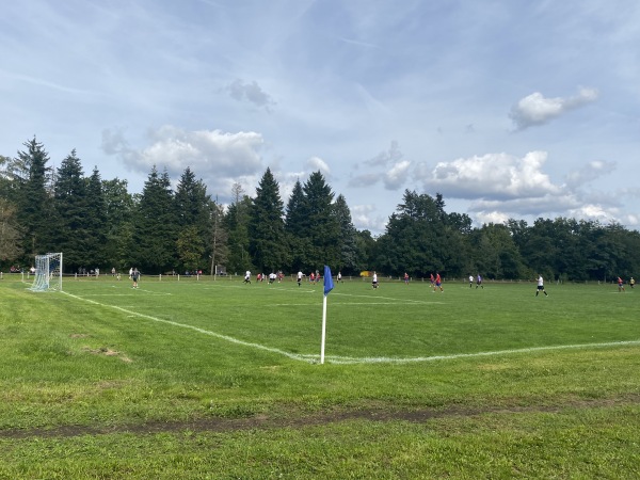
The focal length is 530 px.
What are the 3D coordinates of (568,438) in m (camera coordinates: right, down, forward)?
(2.58, 2.07, 5.50)

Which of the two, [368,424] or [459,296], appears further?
[459,296]

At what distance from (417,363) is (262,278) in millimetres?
62794

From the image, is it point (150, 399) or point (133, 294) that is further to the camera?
point (133, 294)

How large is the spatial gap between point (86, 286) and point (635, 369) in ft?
134

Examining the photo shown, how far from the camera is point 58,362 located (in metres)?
9.46

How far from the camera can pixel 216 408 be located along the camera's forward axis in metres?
6.67

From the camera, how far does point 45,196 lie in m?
78.0

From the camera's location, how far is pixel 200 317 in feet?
61.1

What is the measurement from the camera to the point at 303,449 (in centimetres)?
513

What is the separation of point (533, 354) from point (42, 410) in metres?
9.68

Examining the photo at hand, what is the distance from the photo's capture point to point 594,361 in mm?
10734

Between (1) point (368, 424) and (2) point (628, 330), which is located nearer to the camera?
(1) point (368, 424)

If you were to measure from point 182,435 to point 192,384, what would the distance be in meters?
2.57

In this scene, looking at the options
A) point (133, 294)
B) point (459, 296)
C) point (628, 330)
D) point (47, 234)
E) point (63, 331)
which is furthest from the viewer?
point (47, 234)

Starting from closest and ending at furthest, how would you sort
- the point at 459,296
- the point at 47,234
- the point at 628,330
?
the point at 628,330
the point at 459,296
the point at 47,234

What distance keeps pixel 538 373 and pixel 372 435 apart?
16.1 ft

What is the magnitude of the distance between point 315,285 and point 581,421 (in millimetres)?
50931

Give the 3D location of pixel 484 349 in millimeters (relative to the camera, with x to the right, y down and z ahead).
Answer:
(4066, 2698, 13055)

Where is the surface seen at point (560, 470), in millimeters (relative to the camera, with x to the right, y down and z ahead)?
(2128, 2043, 4680)

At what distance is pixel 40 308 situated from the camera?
19438 millimetres

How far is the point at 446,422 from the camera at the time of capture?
20.2ft

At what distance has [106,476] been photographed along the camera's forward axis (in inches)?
175
